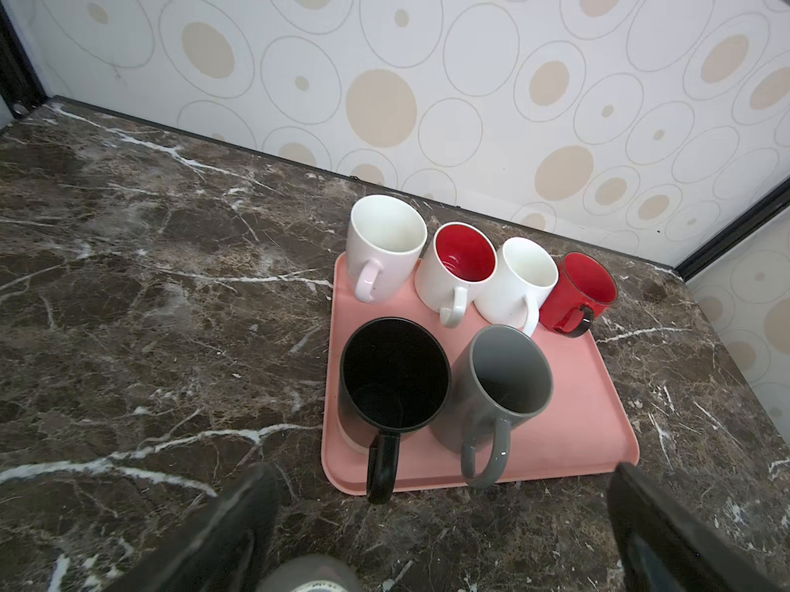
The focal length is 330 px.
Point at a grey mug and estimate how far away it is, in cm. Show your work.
Pixel: (502, 377)
Edges: (455, 452), (530, 338)
Apparent size = √((530 − 455)² + (452 − 338)²) = 136 px
Physical size ≈ 12.7 cm
Distance = focal length × physical size / apparent size = 330 × 12.7 / 136 = 30.8 cm
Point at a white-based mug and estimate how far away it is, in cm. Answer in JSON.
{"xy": [387, 235], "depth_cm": 38.6}
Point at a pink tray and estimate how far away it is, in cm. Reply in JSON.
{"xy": [578, 438], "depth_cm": 40.1}
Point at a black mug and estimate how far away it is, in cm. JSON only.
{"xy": [393, 362], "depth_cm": 31.6}
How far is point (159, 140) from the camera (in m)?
0.43
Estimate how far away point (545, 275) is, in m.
0.44
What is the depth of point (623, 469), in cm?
8.9
